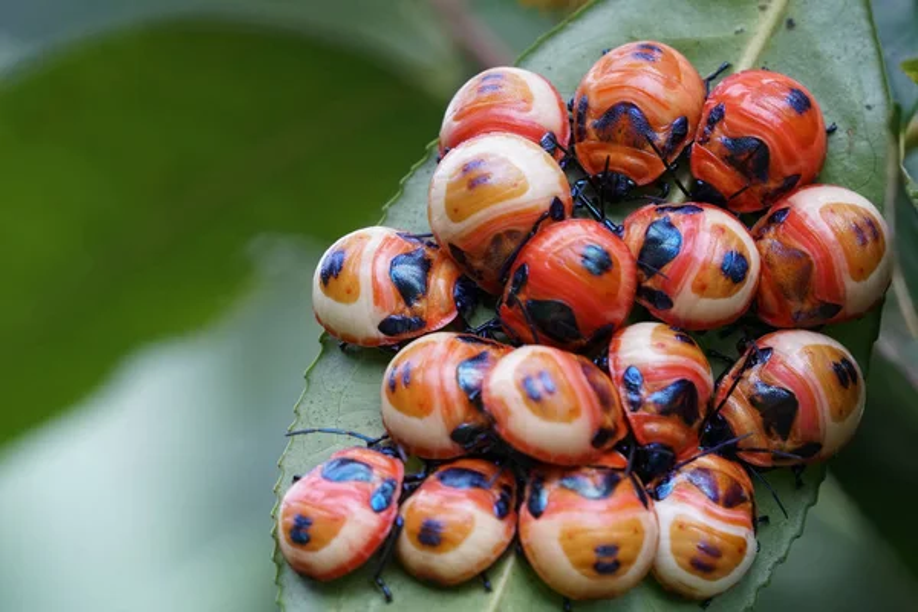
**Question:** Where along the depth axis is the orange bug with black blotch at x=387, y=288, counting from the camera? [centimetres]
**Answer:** It's about 11.6 cm away.

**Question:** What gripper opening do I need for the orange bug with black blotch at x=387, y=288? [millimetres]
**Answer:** 8 mm, roughly.

